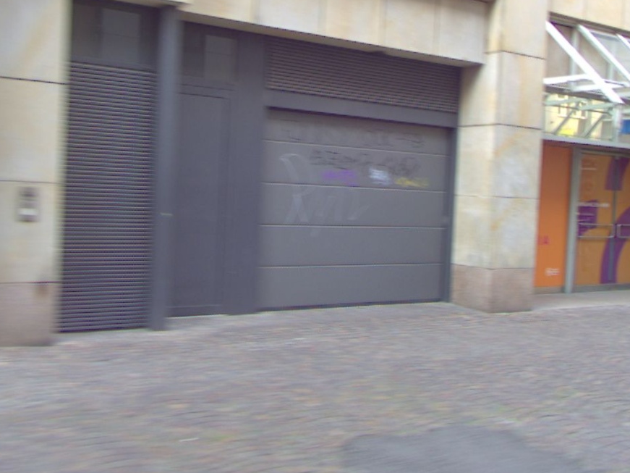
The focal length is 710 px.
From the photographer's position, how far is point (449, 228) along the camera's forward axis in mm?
9911

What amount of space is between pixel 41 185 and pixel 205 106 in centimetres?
221

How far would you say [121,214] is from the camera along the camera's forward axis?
6831 mm

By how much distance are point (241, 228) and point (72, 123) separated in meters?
2.40

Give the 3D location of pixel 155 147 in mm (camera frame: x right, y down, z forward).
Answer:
(-1563, -833, 6816)

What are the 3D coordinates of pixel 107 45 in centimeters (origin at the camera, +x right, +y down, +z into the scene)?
(-200, -175, 661)

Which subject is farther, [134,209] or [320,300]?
[320,300]

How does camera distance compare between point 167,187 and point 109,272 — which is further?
point 167,187

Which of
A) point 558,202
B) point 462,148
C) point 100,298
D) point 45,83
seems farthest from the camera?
point 558,202

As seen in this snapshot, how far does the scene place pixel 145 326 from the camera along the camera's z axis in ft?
22.8

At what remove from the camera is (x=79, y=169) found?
6546 millimetres

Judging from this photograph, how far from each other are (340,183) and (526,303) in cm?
309

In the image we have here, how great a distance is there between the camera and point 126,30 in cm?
682

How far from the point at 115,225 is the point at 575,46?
7.28 meters

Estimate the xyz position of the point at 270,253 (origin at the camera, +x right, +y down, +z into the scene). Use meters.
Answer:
(-0.53, 0.19, 8.44)

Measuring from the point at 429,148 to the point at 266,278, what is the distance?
9.75 feet

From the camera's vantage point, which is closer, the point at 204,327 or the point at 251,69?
the point at 204,327

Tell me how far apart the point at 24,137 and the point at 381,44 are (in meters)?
4.58

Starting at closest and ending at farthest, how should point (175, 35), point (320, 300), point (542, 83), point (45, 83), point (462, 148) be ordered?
point (45, 83), point (175, 35), point (320, 300), point (462, 148), point (542, 83)

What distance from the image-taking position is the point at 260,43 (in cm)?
797

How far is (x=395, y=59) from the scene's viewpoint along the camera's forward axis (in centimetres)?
913

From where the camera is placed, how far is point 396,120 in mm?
9466

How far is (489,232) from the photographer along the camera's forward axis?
9452 mm
